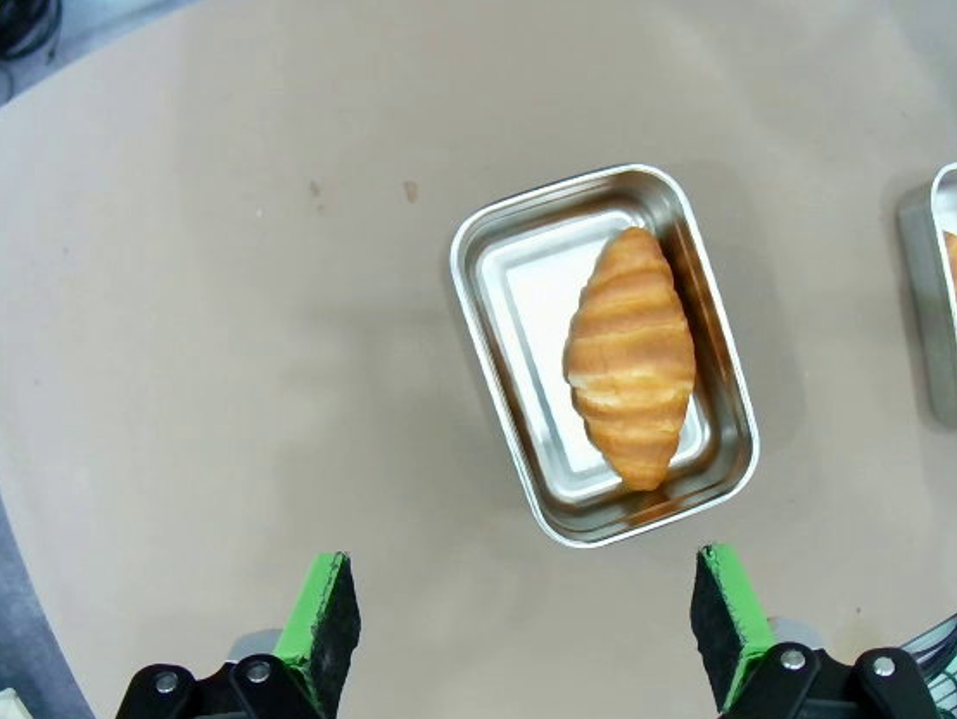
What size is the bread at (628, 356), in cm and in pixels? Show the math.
Physical size ≈ 12.6 cm
Opposite edges: (598, 260), (665, 474)
Size in the image = √((665 − 598)² + (474 − 260)²) = 224 px
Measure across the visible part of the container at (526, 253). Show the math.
Physical size ≈ 19.2 cm
Opposite edges: (553, 185), (662, 524)
Size in the image = √((662 − 553)² + (524 − 185)²) = 356 px
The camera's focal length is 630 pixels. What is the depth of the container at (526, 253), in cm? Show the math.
Depth = focal length × physical size ÷ size in the image = 630 × 19.2 ÷ 356 = 34.0 cm
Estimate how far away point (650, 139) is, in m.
0.351
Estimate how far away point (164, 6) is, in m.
1.078
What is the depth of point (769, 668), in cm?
8.8
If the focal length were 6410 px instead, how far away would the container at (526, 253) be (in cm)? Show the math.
Depth = focal length × physical size ÷ size in the image = 6410 × 19.2 ÷ 356 = 345.7 cm
